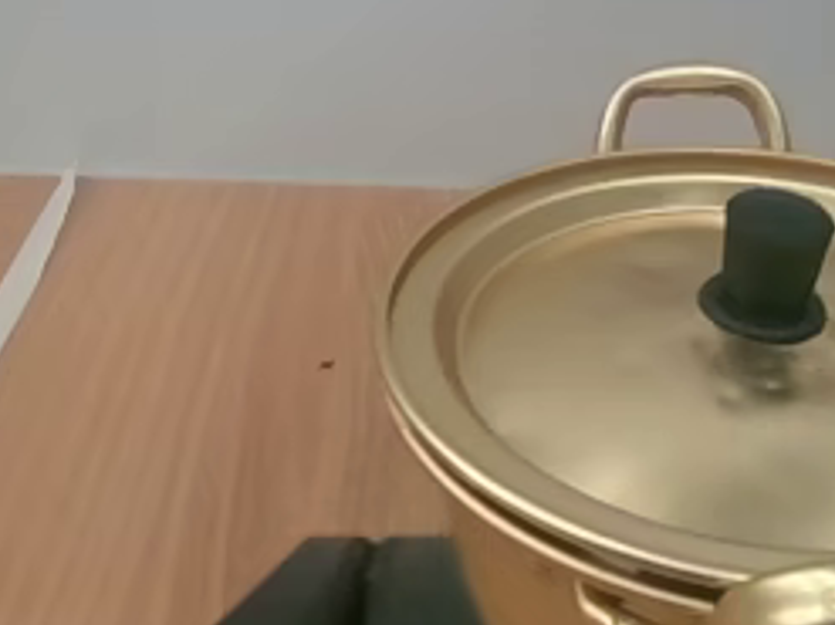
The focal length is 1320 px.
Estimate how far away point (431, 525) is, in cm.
34.2
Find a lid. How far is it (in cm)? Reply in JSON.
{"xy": [620, 349], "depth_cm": 27.9}
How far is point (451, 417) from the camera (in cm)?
25.7
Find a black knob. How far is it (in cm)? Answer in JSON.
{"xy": [779, 234], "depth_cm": 27.3}
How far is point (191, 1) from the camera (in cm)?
46.8
